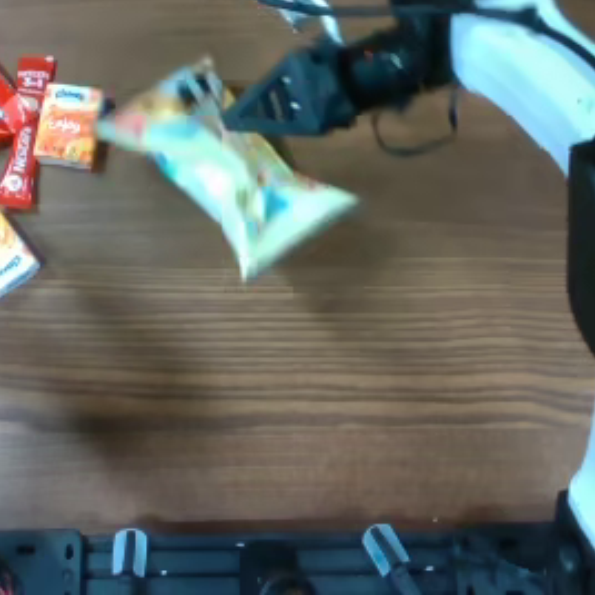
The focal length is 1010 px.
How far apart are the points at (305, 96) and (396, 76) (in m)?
0.07
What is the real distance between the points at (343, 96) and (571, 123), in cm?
22.1
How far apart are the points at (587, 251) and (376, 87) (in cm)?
27.4
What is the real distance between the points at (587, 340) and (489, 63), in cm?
18.6
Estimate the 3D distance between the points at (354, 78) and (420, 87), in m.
0.05
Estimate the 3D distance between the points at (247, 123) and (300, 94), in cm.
4.8
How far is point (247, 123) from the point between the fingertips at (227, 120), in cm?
1.8
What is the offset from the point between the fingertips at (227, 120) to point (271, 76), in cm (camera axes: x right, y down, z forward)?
3.4, -3.3, -1.9
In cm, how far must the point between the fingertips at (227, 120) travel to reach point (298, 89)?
6.2
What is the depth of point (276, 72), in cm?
78.1
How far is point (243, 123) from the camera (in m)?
0.79
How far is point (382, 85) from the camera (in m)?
0.76
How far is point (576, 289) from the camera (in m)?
0.55
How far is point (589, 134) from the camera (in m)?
0.53
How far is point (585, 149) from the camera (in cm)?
50.4
